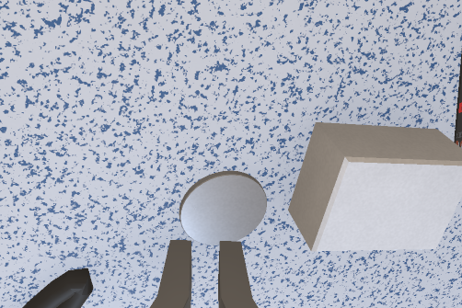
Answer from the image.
how far in front of the tool tip is the coin, along the approach
(in mm) Answer: 8 mm
What left-right shift would put the TCP in line with the coin, in mm? Answer: 5 mm right
